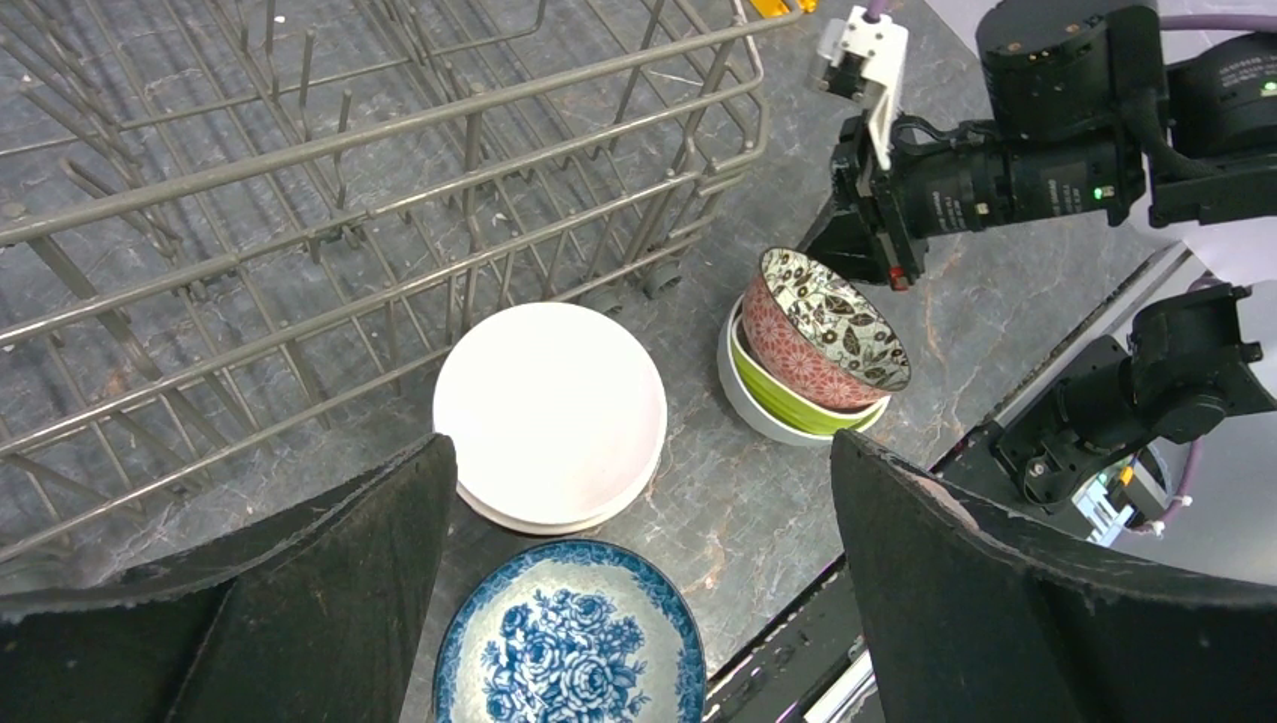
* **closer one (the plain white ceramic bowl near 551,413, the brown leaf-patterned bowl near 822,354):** the plain white ceramic bowl
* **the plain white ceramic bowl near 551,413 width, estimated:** 11 cm
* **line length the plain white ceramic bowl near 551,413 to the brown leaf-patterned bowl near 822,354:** 15 cm
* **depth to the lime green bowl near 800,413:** 39 cm
